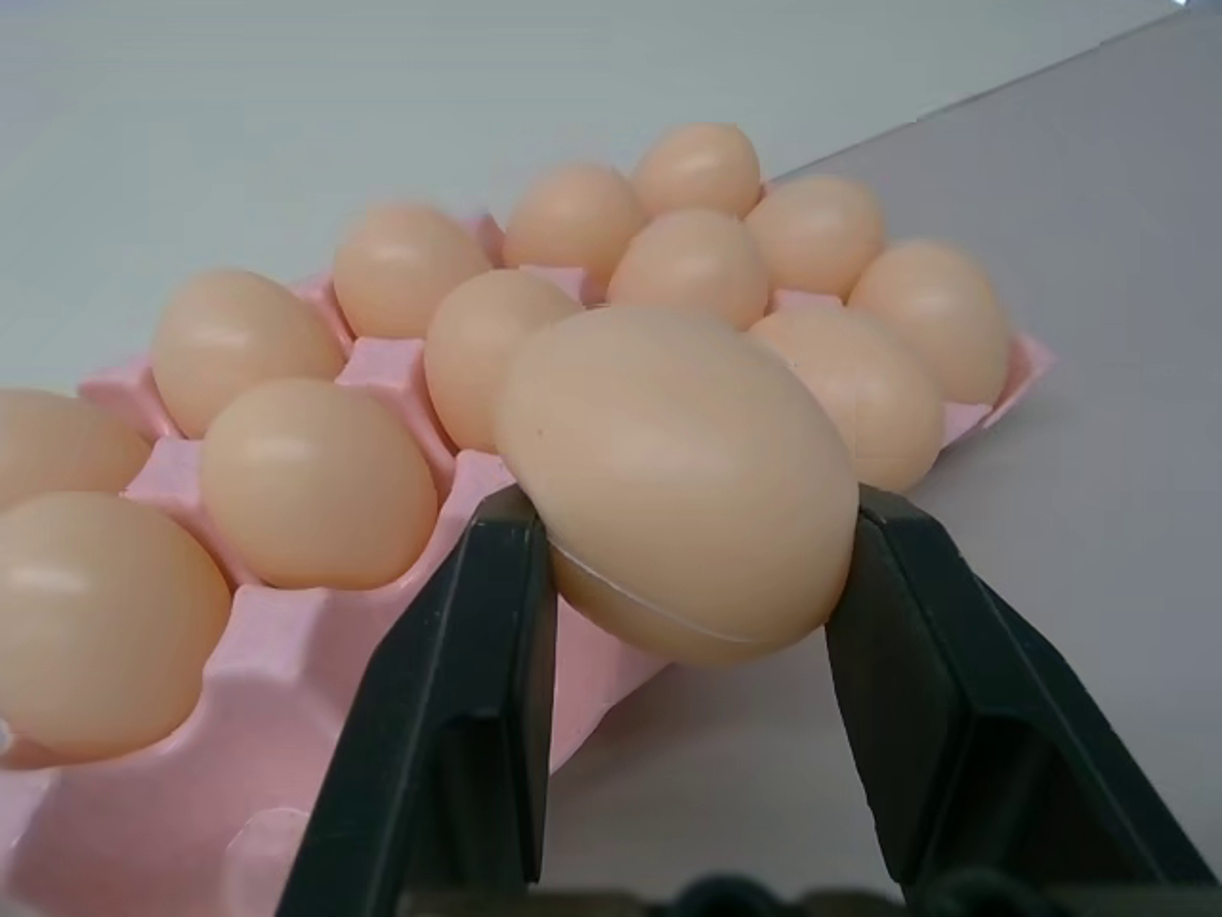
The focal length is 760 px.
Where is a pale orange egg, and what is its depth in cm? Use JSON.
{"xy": [671, 455], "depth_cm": 8.1}
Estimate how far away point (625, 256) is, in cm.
18.8
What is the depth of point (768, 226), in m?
0.20
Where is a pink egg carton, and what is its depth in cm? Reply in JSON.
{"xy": [228, 784], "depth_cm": 12.5}
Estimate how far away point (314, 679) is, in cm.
12.2
